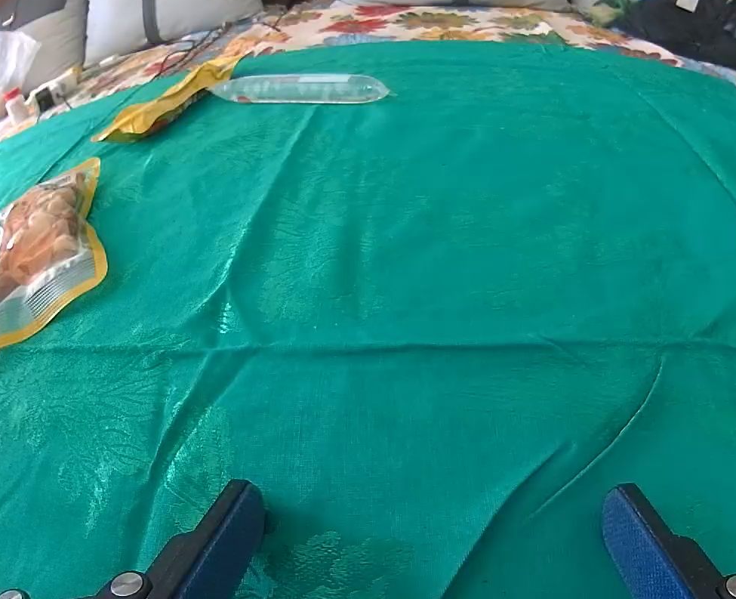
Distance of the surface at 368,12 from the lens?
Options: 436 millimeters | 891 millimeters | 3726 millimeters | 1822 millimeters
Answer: 891 millimeters
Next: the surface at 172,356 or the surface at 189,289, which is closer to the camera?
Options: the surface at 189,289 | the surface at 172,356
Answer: the surface at 172,356
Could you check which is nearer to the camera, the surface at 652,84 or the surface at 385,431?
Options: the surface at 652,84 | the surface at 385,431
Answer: the surface at 385,431
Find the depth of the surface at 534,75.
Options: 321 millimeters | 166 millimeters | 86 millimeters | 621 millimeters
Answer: 321 millimeters
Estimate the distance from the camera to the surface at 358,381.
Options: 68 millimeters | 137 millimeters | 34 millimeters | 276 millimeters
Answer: 137 millimeters
